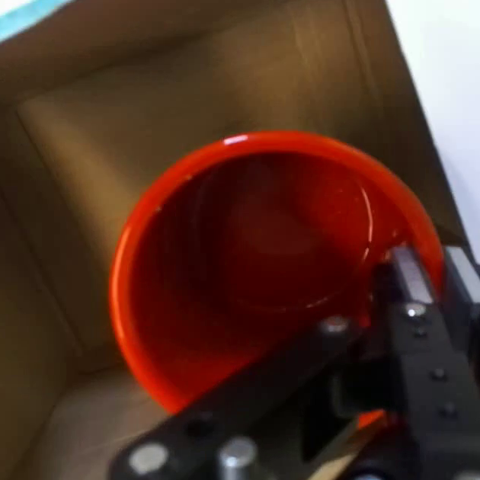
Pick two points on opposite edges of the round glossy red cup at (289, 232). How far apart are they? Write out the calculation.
True size ≈ 9.1 cm
Opposite edges: (111, 316), (401, 181)
Size in pixels = √((401 - 111)² + (316 - 181)²) = 320 px
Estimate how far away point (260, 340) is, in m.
0.218
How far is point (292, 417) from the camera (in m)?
0.099
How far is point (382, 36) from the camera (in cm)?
30.7
